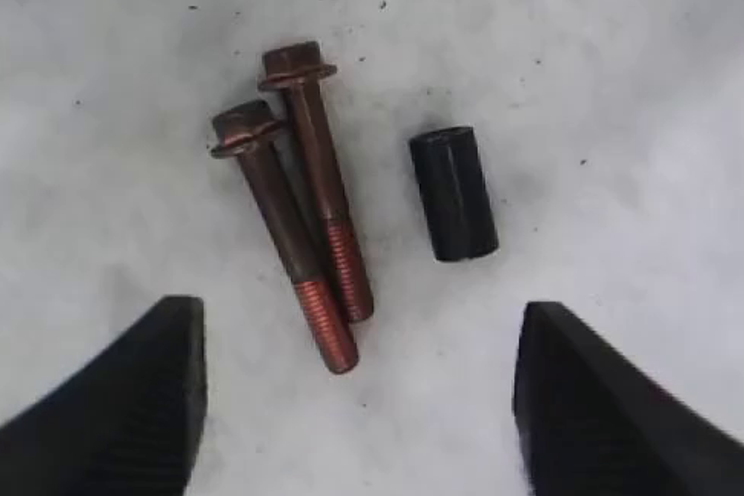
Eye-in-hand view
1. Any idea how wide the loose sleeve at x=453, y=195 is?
1.7 cm
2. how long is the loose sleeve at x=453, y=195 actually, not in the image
3.5 cm
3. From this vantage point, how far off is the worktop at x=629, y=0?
22.7 cm
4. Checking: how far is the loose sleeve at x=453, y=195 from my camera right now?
19.9 cm
